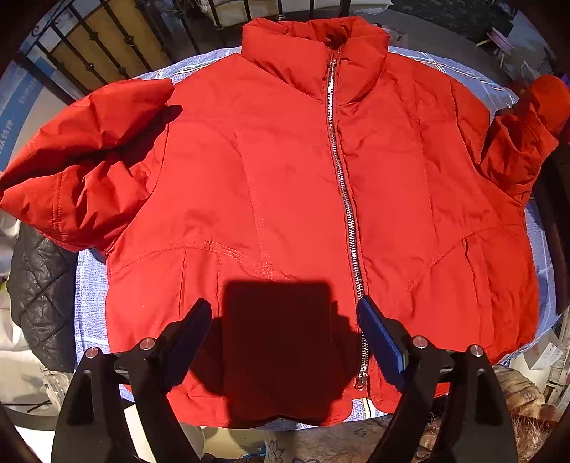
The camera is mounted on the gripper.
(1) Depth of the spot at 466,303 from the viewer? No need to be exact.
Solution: Roughly 0.16 meters from the viewpoint.
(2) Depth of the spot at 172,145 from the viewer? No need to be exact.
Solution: Roughly 0.22 meters from the viewpoint.
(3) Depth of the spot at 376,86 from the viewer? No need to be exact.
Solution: Roughly 0.23 meters from the viewpoint.
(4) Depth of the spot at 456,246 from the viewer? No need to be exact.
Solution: Roughly 0.18 meters from the viewpoint.
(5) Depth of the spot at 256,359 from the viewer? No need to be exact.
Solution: Roughly 0.16 meters from the viewpoint.
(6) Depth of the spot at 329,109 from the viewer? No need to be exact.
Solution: Roughly 0.24 meters from the viewpoint.
